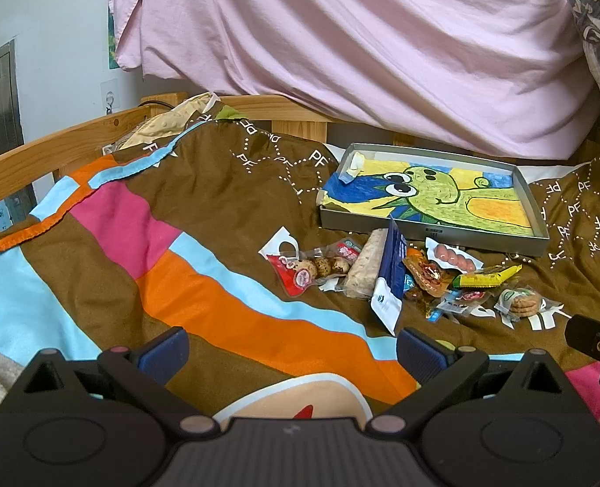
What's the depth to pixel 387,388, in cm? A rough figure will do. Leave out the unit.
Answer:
23
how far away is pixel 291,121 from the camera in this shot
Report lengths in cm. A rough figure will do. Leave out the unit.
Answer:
65
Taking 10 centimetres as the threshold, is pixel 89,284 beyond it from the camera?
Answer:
Yes
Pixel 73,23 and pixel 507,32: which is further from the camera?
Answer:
pixel 73,23
